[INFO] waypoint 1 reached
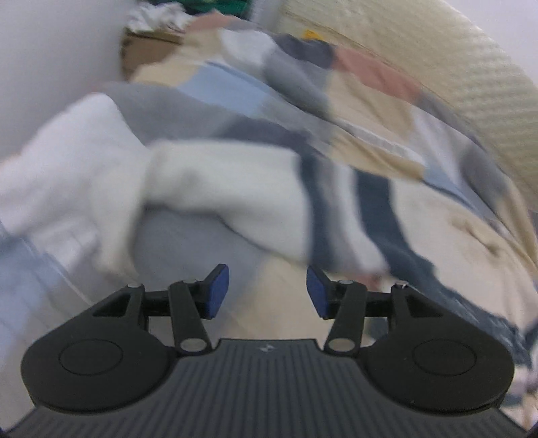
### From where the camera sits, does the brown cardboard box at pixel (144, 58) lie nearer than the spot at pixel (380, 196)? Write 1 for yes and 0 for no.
0

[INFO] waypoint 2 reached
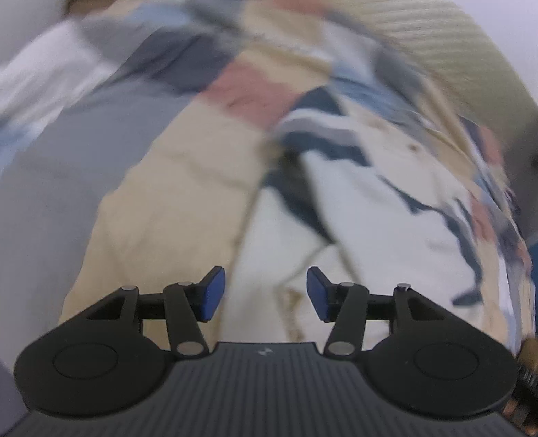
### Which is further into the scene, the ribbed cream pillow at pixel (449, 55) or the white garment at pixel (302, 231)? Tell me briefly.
My answer is the ribbed cream pillow.

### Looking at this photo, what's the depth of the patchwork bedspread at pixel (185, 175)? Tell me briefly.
I'd say 0.283 m.

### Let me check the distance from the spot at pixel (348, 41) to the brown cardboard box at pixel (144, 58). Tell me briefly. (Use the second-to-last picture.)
0.754 m

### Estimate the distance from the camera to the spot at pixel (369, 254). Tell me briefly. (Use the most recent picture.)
Close to 0.280 m.

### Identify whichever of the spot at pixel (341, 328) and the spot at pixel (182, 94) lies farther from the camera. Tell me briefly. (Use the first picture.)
Farther: the spot at pixel (182, 94)

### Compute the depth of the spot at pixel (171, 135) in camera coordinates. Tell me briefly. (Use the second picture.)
0.303 m.

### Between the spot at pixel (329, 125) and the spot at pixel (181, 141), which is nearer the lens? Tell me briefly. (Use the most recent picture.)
The spot at pixel (181, 141) sits closer.

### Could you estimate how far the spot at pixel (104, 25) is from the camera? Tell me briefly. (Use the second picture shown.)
Approximately 0.279 m.

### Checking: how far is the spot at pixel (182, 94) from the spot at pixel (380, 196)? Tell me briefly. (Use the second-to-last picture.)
Looks like 0.331 m.

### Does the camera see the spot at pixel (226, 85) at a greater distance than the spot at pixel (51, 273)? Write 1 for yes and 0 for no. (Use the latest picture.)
1

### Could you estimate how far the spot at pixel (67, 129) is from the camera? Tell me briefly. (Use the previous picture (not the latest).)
It's roughly 0.199 m from the lens.

